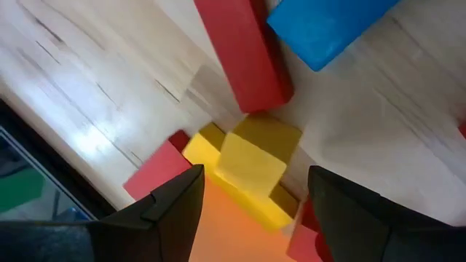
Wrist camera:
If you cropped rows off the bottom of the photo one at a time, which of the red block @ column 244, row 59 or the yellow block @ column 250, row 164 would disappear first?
The yellow block.
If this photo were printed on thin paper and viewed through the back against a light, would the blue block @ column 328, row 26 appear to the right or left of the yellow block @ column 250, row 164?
Left.
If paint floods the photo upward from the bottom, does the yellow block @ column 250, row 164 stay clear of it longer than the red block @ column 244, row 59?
No.
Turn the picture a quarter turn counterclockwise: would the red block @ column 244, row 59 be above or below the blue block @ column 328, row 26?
Below.
